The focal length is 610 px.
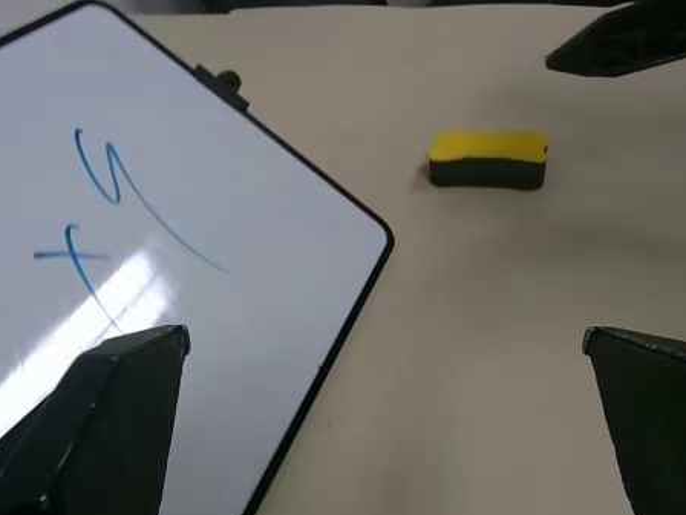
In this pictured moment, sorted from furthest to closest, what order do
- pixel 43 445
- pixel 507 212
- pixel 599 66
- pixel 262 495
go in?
1. pixel 507 212
2. pixel 599 66
3. pixel 262 495
4. pixel 43 445

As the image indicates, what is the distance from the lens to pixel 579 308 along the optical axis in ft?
0.913

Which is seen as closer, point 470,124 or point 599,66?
point 599,66

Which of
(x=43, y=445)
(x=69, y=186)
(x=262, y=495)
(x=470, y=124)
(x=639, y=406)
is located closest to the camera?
(x=43, y=445)

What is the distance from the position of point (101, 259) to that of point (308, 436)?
0.106m

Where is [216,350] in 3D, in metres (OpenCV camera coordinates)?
(-0.050, 0.037, 0.237)

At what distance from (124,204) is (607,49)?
216 millimetres

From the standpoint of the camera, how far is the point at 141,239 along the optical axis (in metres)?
0.247

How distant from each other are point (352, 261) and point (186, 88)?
0.121 meters

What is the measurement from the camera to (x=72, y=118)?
0.859 feet

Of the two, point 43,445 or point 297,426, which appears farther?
point 297,426

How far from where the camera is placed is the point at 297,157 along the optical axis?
32.4 centimetres

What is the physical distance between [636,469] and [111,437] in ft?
0.235

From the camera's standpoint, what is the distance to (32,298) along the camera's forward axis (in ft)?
0.693

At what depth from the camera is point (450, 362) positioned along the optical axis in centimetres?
26.1

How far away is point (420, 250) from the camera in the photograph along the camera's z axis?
325 mm

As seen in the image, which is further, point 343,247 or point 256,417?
point 343,247

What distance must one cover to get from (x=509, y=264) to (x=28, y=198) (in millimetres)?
219

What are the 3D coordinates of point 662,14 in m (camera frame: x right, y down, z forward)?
(0.128, -0.097, 0.249)

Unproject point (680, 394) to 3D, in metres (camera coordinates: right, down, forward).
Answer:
(0.043, 0.017, 0.076)

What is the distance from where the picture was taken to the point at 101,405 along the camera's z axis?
6.7 centimetres

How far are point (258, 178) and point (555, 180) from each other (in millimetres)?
179

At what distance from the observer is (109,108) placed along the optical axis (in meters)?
0.276
